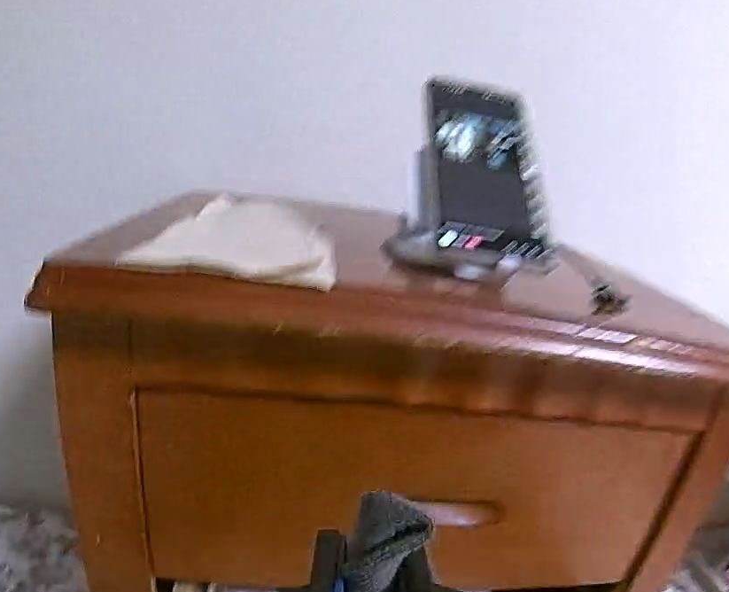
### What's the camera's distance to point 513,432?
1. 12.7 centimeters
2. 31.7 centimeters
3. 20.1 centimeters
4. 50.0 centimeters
2. 31.7 centimeters

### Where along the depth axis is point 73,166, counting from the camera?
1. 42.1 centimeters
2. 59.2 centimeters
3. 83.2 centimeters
2. 59.2 centimeters

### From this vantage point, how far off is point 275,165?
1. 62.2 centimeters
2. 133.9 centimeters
1. 62.2 centimeters

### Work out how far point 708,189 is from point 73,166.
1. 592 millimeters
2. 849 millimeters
2. 849 millimeters

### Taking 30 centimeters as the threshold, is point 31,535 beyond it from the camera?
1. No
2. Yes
2. Yes

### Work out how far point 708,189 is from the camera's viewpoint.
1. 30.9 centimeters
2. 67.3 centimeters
2. 67.3 centimeters

